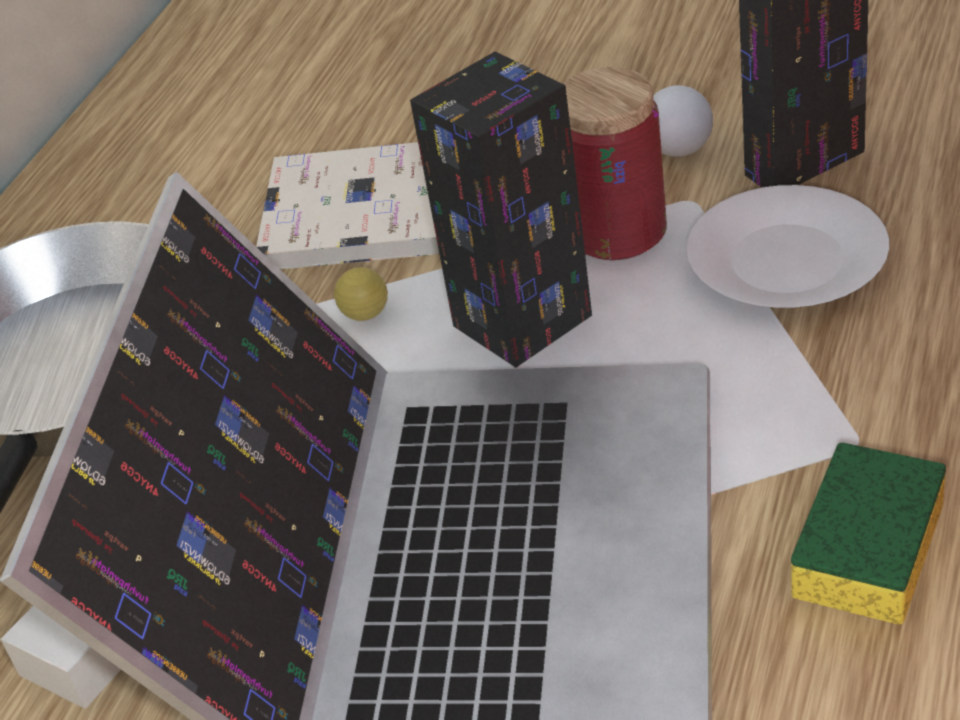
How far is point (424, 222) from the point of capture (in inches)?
49.73

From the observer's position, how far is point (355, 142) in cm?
139.3

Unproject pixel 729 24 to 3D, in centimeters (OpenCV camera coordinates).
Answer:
(22.5, -30.2, 145.6)

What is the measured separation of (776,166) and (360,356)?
36.1 cm

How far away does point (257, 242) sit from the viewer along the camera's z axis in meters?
1.27

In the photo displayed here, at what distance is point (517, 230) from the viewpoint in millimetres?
1079

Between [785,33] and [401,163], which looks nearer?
[785,33]

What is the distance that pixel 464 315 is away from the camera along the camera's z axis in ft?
3.82

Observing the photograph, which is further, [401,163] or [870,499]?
[401,163]

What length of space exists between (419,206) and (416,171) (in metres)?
0.05

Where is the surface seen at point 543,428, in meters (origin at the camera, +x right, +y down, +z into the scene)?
(0.042, 0.046, 1.076)

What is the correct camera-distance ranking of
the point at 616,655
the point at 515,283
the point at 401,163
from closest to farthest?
the point at 616,655 < the point at 515,283 < the point at 401,163

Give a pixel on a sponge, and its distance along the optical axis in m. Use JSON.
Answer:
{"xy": [868, 532], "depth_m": 0.942}

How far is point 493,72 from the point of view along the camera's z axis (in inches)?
42.10

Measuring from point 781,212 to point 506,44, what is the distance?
0.37m

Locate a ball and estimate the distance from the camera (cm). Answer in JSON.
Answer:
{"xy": [683, 120], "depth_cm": 127.2}

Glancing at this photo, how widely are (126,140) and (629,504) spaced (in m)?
0.66

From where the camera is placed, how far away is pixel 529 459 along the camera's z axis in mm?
1056

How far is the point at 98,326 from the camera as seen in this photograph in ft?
4.07
